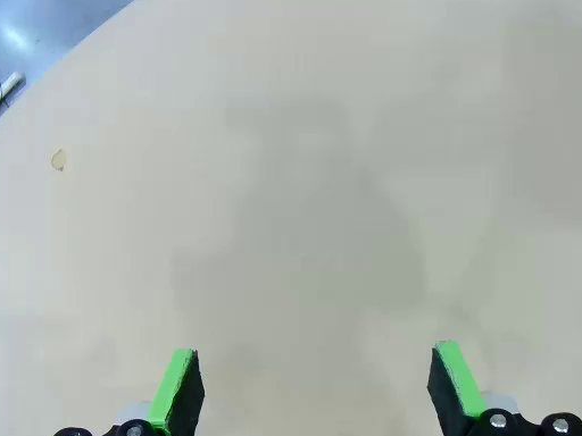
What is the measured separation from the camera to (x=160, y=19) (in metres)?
0.313

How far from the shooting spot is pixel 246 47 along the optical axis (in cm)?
29.2

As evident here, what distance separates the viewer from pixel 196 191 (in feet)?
0.908

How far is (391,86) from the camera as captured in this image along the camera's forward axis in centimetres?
26.7

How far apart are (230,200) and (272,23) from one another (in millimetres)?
141

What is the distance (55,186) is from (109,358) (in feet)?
0.474

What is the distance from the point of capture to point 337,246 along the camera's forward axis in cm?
25.4

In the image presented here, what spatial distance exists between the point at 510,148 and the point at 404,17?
12.5cm

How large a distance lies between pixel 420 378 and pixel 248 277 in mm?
125

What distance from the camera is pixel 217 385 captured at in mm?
251

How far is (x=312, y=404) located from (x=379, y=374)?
4.6cm

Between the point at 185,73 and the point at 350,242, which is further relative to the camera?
the point at 185,73

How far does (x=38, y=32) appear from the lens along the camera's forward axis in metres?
1.543

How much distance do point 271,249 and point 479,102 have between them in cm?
17.3

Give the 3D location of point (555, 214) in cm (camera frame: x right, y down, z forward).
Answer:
(17.4, -0.5, 23.4)

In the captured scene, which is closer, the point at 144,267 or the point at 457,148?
the point at 457,148

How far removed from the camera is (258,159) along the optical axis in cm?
27.3

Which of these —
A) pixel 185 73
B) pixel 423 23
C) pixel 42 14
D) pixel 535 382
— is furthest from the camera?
pixel 42 14

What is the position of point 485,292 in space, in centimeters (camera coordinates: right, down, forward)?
(12.1, 4.5, 23.3)

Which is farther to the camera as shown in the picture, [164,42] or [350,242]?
[164,42]

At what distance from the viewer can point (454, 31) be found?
0.268 metres

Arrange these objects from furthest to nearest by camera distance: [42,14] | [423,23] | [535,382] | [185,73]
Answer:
[42,14] > [185,73] > [423,23] > [535,382]

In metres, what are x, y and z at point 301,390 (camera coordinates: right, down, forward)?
(0.006, 0.107, 0.242)
